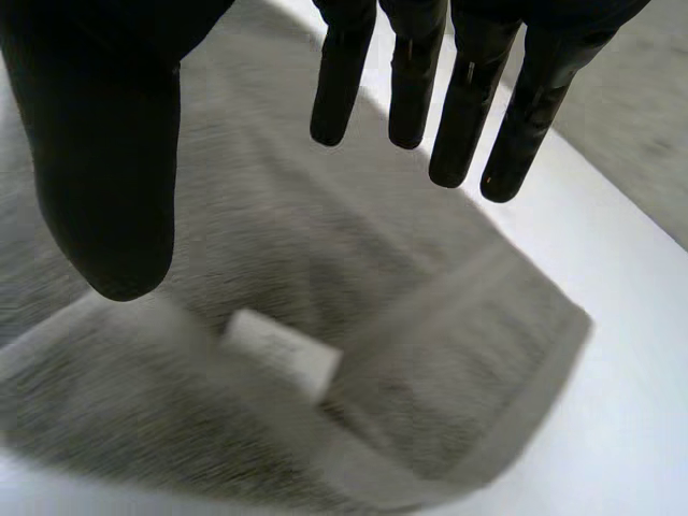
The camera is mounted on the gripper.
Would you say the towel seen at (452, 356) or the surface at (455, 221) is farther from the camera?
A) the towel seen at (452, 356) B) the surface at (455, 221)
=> B)
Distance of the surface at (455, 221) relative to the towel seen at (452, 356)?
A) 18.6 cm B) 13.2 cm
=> B)
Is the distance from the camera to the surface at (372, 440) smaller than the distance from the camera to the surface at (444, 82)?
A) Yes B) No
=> A)
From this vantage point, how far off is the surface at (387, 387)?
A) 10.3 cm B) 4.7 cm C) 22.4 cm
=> C)
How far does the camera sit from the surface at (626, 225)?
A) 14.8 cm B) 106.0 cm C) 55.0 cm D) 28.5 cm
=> C)
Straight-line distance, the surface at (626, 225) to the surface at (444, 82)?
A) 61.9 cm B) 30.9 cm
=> B)
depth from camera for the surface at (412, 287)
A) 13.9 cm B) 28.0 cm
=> B)
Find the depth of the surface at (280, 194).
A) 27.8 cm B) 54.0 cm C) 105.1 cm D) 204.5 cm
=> A)
